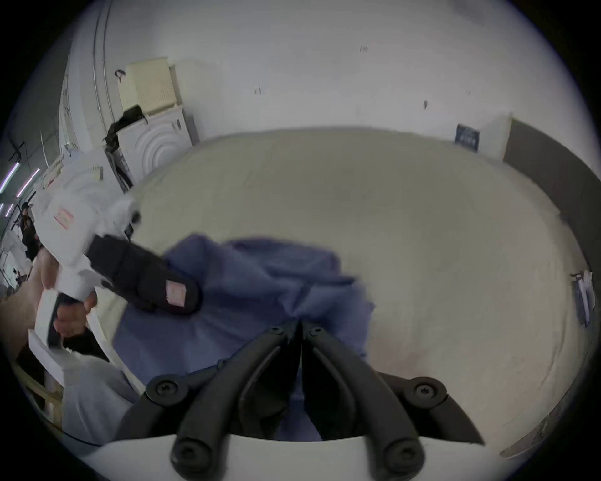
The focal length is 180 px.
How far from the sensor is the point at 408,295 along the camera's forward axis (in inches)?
5.81

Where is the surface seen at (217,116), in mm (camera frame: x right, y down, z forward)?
(-601, -892, 983)

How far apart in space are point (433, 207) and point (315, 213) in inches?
7.70

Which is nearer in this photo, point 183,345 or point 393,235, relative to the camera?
point 183,345

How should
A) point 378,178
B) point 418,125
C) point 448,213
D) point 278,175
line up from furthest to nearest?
point 418,125
point 278,175
point 378,178
point 448,213

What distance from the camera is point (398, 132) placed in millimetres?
687

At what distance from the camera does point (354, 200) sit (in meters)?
0.26

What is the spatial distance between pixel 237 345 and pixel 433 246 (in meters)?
0.24

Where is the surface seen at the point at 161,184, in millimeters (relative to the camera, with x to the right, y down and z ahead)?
(-482, -196, 473)

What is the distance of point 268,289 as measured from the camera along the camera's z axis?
5.48 inches

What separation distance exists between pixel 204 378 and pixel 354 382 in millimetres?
57

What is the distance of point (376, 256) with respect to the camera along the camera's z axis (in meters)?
0.18

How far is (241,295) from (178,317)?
0.246 feet

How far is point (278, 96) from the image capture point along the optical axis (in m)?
0.82

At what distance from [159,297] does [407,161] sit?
531mm

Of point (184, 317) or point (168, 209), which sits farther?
point (168, 209)

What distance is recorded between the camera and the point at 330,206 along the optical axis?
0.25 meters

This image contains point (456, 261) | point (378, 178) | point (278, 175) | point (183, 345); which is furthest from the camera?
point (278, 175)

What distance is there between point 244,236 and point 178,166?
666mm

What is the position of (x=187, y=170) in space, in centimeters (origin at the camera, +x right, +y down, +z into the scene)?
(-39.6, -24.7, 51.2)

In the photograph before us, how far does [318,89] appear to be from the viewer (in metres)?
0.74

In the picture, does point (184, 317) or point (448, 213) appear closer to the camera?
point (184, 317)

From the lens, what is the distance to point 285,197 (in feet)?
0.93
